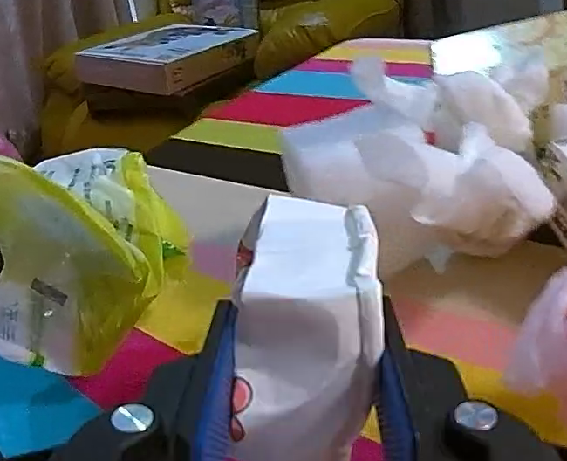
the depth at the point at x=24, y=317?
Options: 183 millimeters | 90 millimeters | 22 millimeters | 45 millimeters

183 millimeters

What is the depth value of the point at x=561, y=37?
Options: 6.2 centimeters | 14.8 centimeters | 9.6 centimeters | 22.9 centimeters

22.9 centimeters

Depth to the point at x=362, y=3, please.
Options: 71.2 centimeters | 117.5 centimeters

117.5 centimeters

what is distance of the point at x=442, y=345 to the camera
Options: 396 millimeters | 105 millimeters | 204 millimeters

204 millimeters

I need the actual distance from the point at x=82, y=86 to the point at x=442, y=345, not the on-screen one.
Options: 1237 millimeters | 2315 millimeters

1237 millimeters

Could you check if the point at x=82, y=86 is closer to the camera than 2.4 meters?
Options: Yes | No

Yes

